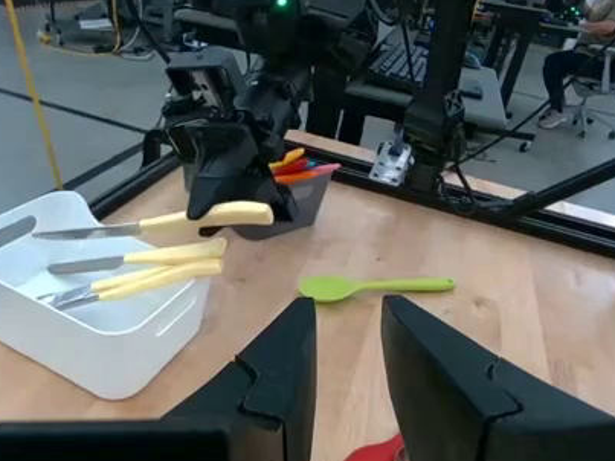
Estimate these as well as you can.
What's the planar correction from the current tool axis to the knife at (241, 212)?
Left: 5.5 centimetres / down: 6.6 centimetres
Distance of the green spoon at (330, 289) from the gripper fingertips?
Approx. 43.9 centimetres
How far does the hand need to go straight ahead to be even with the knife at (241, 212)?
Approx. 27.0 centimetres
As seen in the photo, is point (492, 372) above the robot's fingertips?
No
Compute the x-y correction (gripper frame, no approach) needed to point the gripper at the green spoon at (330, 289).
Right: 2.3 centimetres / down: 19.5 centimetres
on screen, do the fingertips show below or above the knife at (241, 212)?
Below
